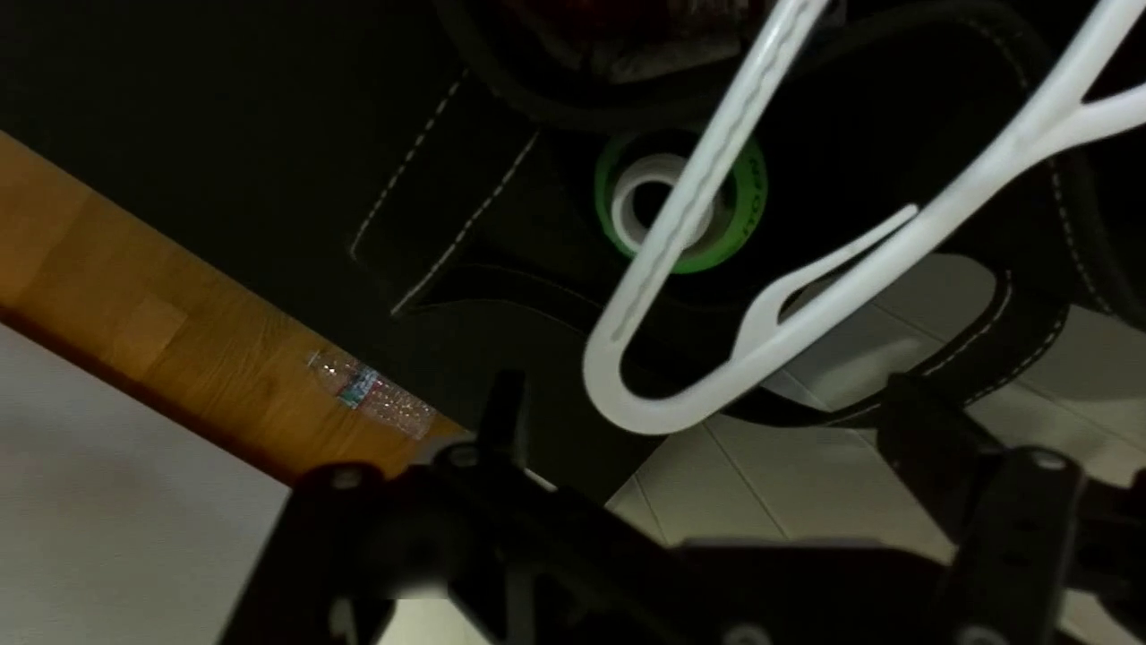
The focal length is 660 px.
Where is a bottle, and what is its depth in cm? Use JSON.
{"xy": [347, 377], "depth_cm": 95.0}
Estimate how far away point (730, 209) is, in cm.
23.2
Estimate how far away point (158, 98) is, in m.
0.407
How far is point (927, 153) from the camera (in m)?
0.233
